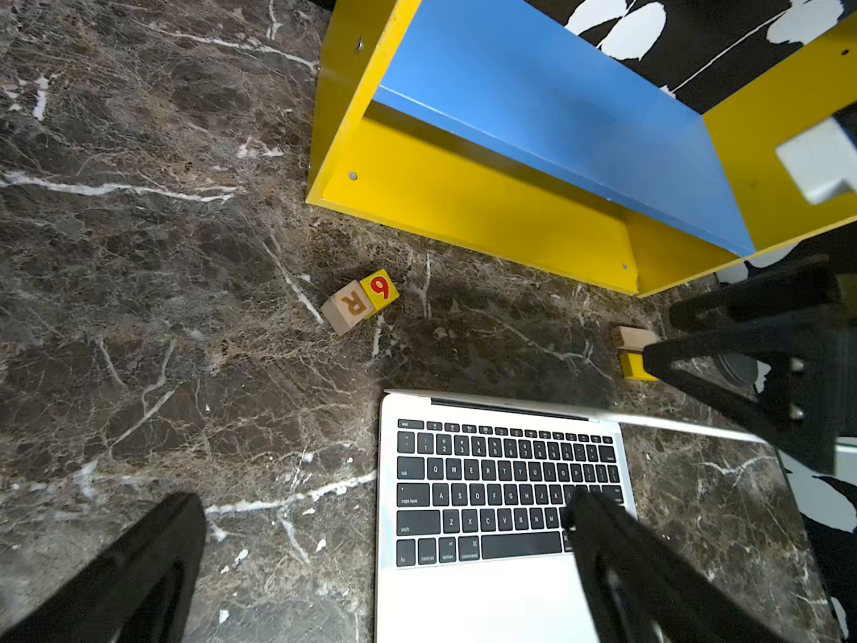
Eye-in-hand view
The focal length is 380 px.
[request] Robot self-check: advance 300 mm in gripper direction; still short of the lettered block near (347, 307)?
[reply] No
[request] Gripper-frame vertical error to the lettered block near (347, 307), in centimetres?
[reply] 6.6 down
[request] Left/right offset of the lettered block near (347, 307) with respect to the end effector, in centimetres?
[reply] 3.1 to the left
